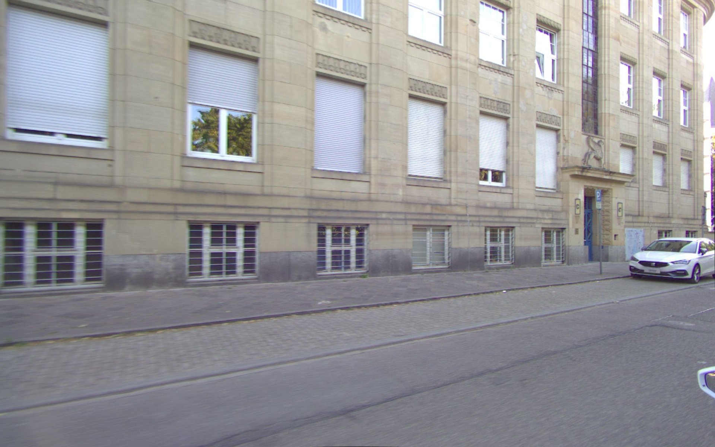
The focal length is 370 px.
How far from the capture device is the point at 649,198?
20235 millimetres

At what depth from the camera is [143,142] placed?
8.22 metres

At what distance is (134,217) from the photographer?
8033 mm

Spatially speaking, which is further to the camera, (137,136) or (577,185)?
(577,185)

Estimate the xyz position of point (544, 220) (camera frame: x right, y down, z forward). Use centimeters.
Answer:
(764, -21, 1522)

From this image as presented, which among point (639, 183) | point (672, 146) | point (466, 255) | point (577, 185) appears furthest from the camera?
point (672, 146)

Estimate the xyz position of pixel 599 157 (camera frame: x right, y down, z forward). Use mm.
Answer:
(11521, -3178, 17652)

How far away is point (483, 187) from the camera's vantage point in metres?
13.7

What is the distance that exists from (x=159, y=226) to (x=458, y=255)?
30.3ft

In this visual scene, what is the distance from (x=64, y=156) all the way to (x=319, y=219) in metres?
5.79

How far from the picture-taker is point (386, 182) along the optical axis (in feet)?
37.6

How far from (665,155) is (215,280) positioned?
24833mm

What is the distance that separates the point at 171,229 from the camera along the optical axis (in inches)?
330

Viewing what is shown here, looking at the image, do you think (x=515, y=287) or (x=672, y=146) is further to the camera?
(x=672, y=146)

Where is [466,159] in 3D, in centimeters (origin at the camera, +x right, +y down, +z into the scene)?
(380, -229, 1316)

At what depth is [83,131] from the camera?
26.3 ft

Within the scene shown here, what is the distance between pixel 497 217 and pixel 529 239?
6.51ft

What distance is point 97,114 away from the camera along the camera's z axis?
813 cm

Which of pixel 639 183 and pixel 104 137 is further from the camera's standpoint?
pixel 639 183

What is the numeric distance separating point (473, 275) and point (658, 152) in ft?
57.8

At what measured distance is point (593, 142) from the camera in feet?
56.3

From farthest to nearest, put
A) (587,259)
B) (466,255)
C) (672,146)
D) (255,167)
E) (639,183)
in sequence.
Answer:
(672,146)
(639,183)
(587,259)
(466,255)
(255,167)

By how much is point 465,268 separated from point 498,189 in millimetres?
3465
